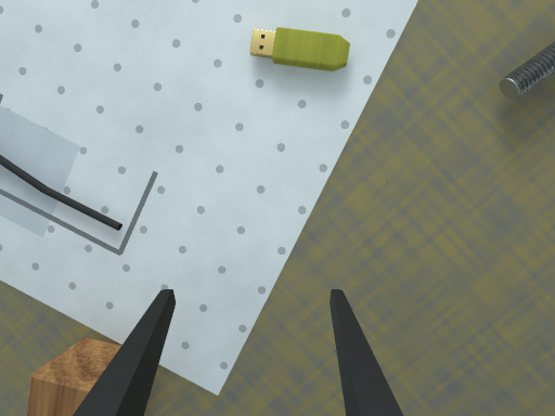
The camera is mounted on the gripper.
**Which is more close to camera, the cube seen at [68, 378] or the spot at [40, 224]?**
The cube seen at [68, 378] is in front.

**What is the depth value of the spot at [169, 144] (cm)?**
That's 18.2 centimeters.

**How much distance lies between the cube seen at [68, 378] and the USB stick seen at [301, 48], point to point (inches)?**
Approximately 7.8 inches.

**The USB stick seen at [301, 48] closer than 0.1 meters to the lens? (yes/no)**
No.

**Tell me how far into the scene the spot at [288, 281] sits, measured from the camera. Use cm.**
Its depth is about 18.3 centimeters.

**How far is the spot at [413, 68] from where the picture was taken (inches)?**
Depth: 6.6 inches.

